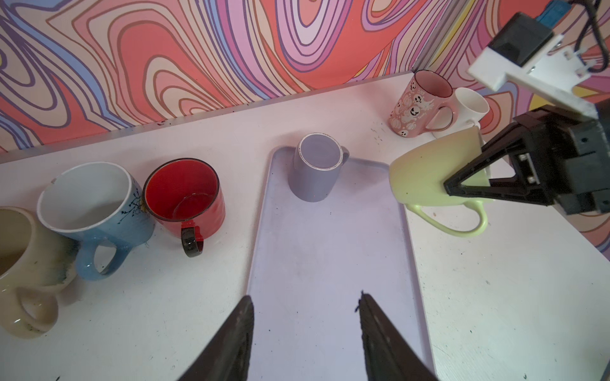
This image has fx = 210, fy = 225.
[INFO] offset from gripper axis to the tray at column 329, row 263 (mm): right 40, down 171
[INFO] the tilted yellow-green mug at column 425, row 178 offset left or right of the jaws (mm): right 146
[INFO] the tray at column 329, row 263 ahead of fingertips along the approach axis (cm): 19.5
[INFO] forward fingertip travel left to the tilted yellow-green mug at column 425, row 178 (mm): 170
